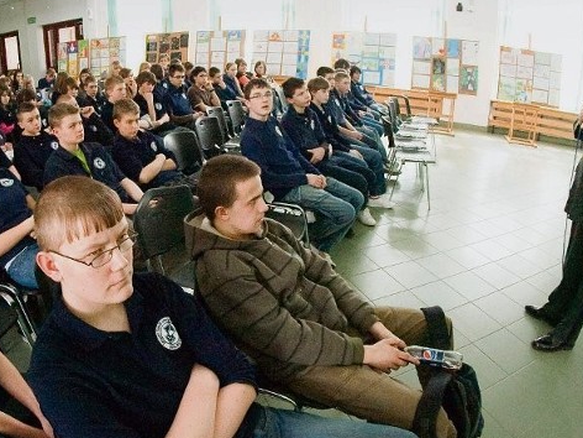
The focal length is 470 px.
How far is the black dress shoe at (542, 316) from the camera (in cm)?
292.2
